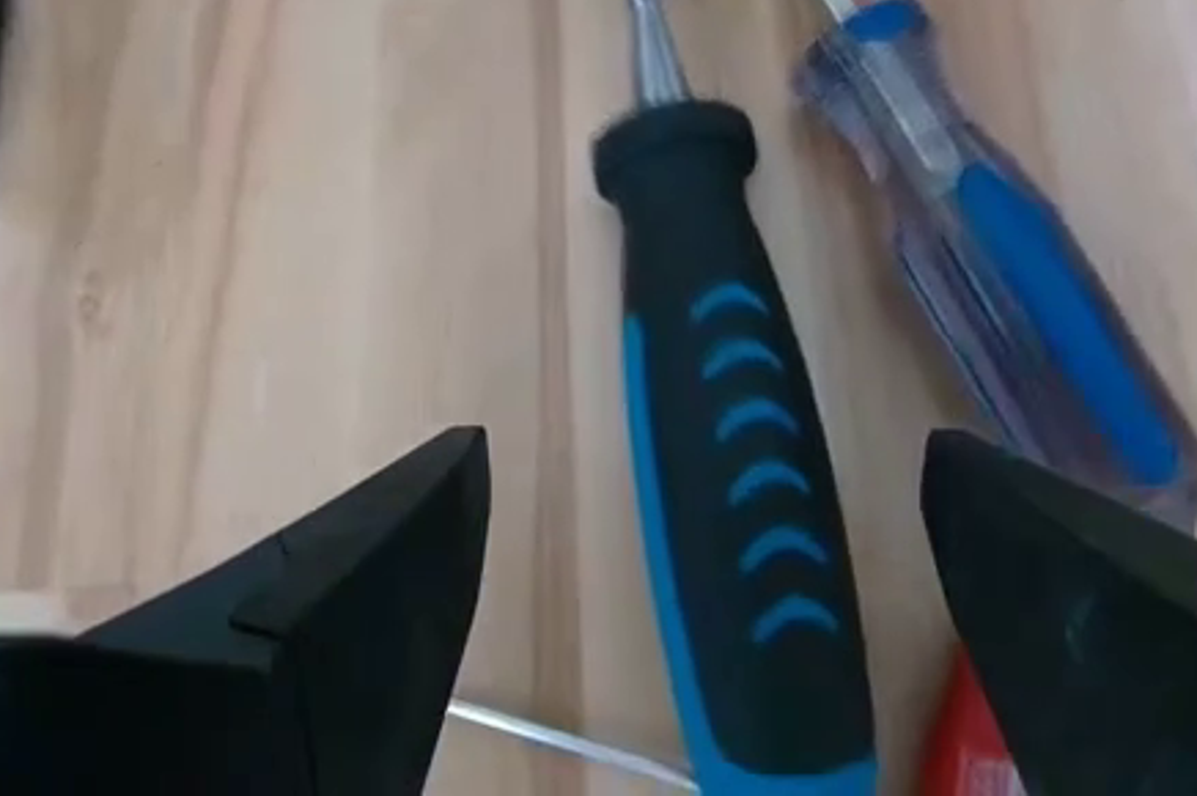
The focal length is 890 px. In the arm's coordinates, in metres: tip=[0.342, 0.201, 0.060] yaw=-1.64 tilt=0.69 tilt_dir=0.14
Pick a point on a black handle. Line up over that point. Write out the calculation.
Black handle: pixel (737, 484)
Going straight down, the gripper lands at: (727, 484)
Error right in the image: about 0.002 m
Error up in the image: about 0.000 m
Image right, in the arm's axes = (cos(yaw), sin(yaw)) = (cos(-1.64), sin(-1.64)) = (-0.069, -0.998)
Image up, in the arm's axes = (-sin(yaw), cos(yaw)) = (0.998, -0.069)
Move = error right * image right + error up * image up = 0.002 * (-0.069, -0.998) + 0.000 * (0.998, -0.069) = (0.000, -0.002) m
New position = tip + move = (0.342, 0.201) + (0.000, -0.002) = (0.342, 0.199) m
Distance to move = sqrt(0.000^2 + (-0.002)^2) = 0.002 m
Lined up already (within 0.02 m)? 0.002 < 0.02, so yes
